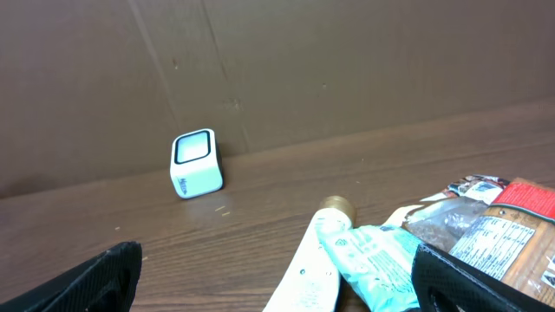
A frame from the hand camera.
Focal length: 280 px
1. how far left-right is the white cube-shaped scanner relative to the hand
left by 0.149 m
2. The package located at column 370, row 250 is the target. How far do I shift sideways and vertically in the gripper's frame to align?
right by 0.086 m / down by 0.113 m
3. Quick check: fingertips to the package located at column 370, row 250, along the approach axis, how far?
0.123 m
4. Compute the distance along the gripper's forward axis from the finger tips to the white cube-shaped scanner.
0.387 m
